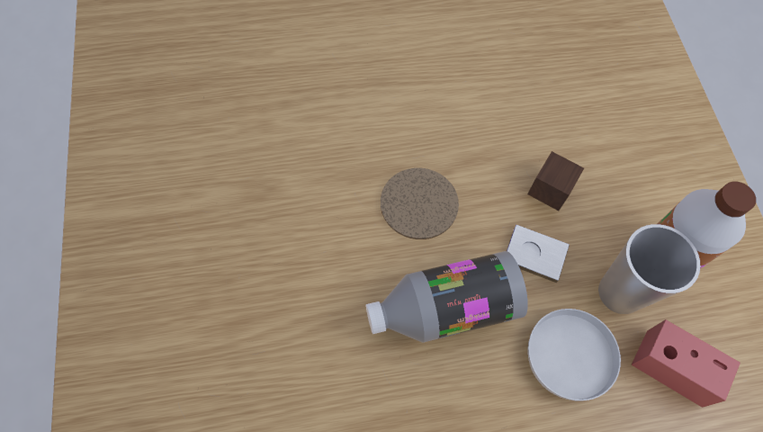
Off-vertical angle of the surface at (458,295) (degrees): 78
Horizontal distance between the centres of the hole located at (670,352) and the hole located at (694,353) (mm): 23
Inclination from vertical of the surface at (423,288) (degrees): 76
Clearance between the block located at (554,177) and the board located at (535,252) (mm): 39
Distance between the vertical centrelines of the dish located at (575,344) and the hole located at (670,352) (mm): 84
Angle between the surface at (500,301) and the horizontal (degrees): 37
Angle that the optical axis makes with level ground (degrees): 65
